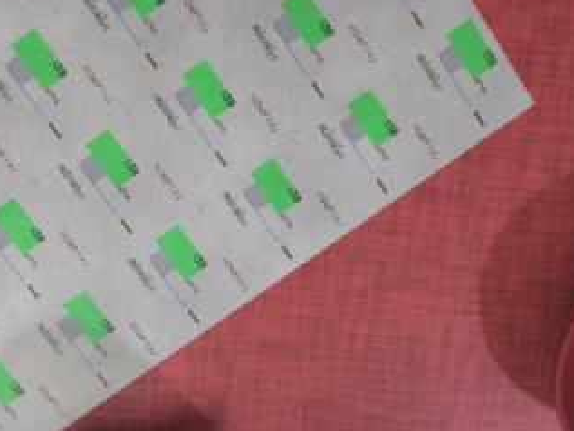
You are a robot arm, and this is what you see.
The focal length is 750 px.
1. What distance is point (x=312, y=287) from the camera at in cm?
35.1 centimetres.
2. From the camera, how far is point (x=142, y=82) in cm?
32.6 centimetres.
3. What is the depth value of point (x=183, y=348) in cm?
34.8 centimetres.
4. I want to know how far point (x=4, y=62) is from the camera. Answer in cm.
31.8 centimetres.
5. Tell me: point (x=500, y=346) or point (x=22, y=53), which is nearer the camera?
Point (x=22, y=53).
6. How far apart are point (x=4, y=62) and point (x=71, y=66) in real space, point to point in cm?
2.9 centimetres.
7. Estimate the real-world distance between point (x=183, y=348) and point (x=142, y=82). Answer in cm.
12.5 centimetres.
